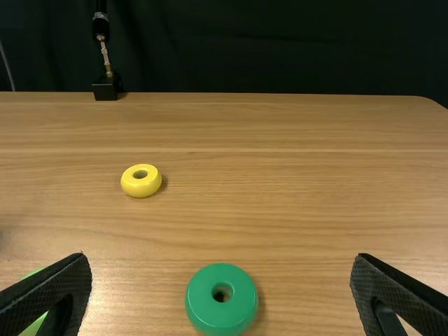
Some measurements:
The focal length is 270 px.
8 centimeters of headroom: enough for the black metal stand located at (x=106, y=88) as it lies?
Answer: Yes.
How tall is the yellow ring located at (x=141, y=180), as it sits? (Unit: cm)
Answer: 2.1
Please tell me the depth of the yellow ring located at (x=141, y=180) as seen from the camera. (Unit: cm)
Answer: 32.3
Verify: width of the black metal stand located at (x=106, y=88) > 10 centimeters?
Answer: No.
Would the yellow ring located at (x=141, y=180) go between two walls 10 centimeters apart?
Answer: Yes.
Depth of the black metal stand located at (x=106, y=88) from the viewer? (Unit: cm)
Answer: 55.0
